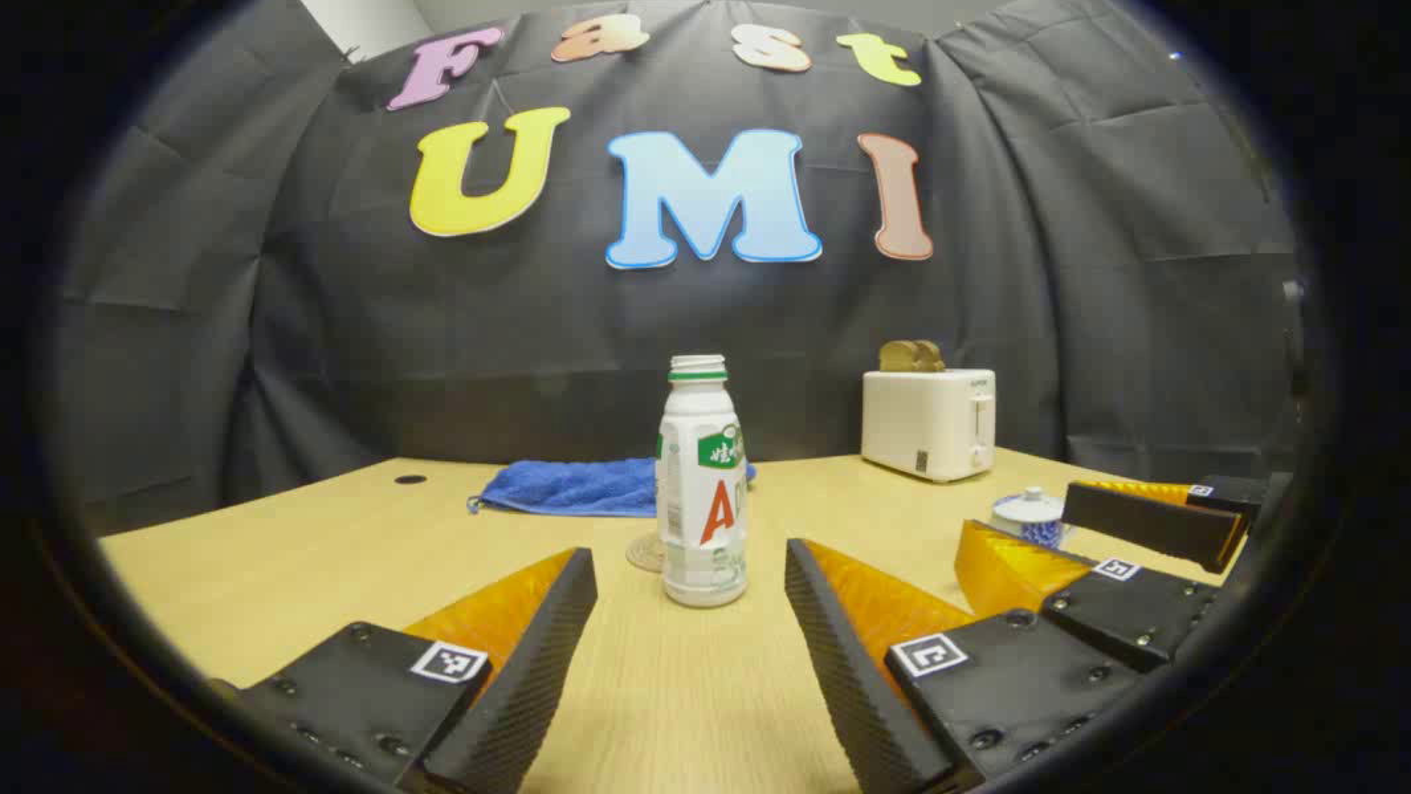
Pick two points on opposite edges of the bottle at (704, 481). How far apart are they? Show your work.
Real span ≈ 6.0 cm
Opposite edges: (656, 481), (747, 481)
Span in pixels = 747 - 656 = 91 px
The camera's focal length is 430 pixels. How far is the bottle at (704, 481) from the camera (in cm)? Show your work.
Distance from the camera = focal length · real span / span in pixels = 430 · 6.0 / 91 = 28.4 cm
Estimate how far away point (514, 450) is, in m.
0.70
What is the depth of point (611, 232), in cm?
68.2
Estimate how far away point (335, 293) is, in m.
0.64
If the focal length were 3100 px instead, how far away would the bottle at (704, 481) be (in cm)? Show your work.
Distance from the camera = focal length · real span / span in pixels = 3100 · 6.0 / 91 = 204.4 cm
